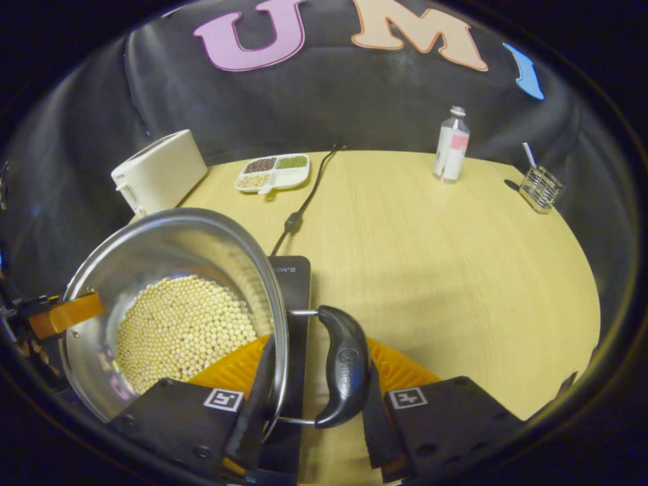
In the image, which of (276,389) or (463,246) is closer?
(276,389)

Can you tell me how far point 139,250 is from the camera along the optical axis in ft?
0.57

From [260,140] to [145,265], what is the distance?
1.564 feet

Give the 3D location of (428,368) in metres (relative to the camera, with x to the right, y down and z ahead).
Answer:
(0.111, 0.145, 0.168)

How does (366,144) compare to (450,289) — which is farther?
(366,144)

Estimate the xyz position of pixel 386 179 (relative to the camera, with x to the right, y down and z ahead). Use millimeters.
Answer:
(128, -148, 414)

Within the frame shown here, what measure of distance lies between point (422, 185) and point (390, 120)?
227 mm

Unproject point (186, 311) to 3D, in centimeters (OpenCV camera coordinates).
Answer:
(-13.5, 7.6, 17.2)

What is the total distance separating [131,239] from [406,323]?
12.65 inches

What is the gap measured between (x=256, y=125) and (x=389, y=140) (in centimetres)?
35.1

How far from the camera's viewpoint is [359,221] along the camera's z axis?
33.0 cm

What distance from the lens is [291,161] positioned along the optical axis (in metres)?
0.45

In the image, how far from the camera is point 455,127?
29.8 centimetres

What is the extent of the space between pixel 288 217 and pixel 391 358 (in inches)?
11.35

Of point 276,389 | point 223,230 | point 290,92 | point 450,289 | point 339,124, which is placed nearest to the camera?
point 276,389

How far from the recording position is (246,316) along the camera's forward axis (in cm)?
16.9

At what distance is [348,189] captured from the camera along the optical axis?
39.3cm

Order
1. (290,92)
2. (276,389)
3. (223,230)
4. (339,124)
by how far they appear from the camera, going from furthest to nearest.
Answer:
1. (339,124)
2. (290,92)
3. (223,230)
4. (276,389)

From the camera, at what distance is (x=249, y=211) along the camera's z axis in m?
0.36

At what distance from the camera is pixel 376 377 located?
0.266ft

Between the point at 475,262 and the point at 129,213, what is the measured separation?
29.33 inches

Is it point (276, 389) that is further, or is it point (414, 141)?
point (414, 141)

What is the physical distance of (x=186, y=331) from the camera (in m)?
0.16
